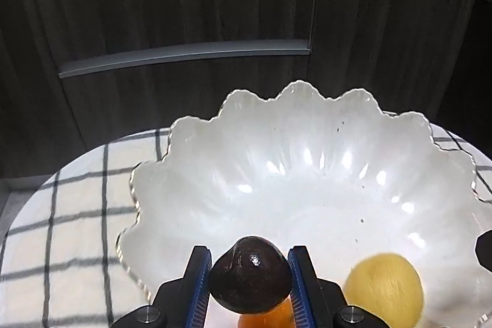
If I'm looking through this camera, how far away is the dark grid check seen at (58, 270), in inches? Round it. 9 in
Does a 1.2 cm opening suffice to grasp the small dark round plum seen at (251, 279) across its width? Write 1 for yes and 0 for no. 0
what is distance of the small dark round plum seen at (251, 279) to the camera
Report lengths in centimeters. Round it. 10 cm
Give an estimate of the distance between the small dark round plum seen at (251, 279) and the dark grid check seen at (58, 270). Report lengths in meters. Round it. 0.22 m
